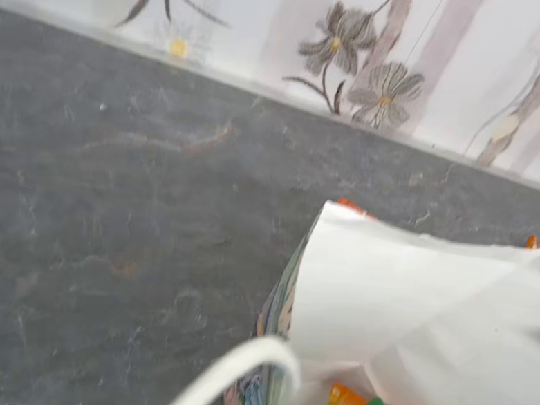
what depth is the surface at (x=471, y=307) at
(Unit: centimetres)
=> ~24.4 centimetres.
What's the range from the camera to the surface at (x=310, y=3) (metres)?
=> ~0.588 metres.
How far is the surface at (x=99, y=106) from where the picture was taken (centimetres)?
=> ~52.1 centimetres.
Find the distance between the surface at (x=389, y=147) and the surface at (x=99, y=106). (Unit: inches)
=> ~14.7 inches.
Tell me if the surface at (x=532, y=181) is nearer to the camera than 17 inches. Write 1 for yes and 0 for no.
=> 0
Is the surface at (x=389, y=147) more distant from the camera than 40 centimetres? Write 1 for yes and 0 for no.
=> 1
